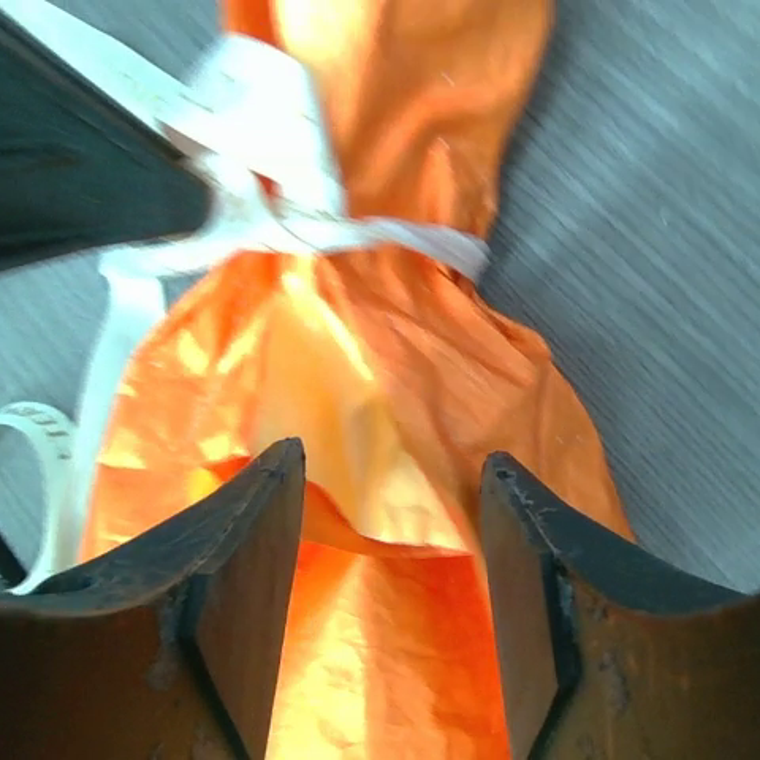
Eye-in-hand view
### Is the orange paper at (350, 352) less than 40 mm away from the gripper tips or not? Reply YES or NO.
YES.

